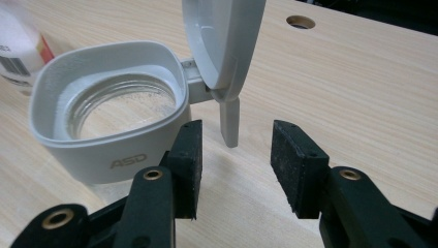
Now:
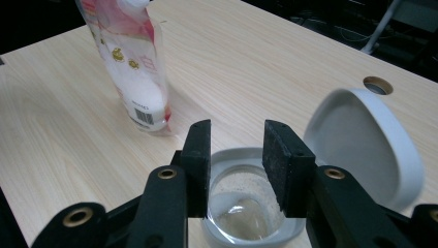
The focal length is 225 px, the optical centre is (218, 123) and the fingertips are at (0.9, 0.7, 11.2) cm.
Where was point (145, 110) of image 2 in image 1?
[5, 52]
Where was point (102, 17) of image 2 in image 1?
out of view
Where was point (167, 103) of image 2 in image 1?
[40, 42]
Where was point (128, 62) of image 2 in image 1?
out of view
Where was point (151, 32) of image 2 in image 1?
out of view
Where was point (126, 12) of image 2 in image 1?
out of view
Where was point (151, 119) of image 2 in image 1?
[22, 67]
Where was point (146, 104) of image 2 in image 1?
[4, 44]
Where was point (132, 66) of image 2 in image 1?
out of view
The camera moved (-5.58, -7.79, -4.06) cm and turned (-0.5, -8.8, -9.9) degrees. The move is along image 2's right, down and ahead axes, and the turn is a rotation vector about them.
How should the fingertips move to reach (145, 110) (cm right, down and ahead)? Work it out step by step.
Same point in image 1: (5, 52)
Lens distortion: small
Corrected for the turn = (5, 52) rotated by (0.5, 8.8, 9.9) degrees = (75, 29)
Parallax in y = 29 - 110 = -81 px
Pixels from centre = 29 - 123 = -94 px
Depth = (focal length * move down - pixels from centre * move ahead) / parallax = (225 * (-7.79) - (-94) * (-4.06)) / (-81) = (-1752.75 - 381.64) / (-81) = -2134.39 / (-81) = 26.4 cm
Right of the camera = (x - centre x) * depth / focal length = (145 - 218) * 26.4 / 225 = -8.6 cm
Down from the camera = (y - centre y) * depth / focal length = (110 - 123) * 26.4 / 225 = -1.5 cm
Offset = (right, down, depth) - fingertips = (-8.6, -1.5, 26.4) - (0.9, 0.7, 11.2) = (-9.5, -2.2, 15.2) cm
Between the fingers? no
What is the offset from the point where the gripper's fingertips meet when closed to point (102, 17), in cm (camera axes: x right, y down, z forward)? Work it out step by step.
Same point in image 1: out of view, so can't triangulate
Depth by eye ≈ 19.7 cm
Right of the camera ≈ -10.3 cm
Down from the camera ≈ -9.4 cm
Offset = (right, down, depth) - fingertips = (-10.3, -9.4, 19.7) - (0.9, 0.7, 11.2) = (-11.2, -10.1, 8.5) cm
Between the fingers? no
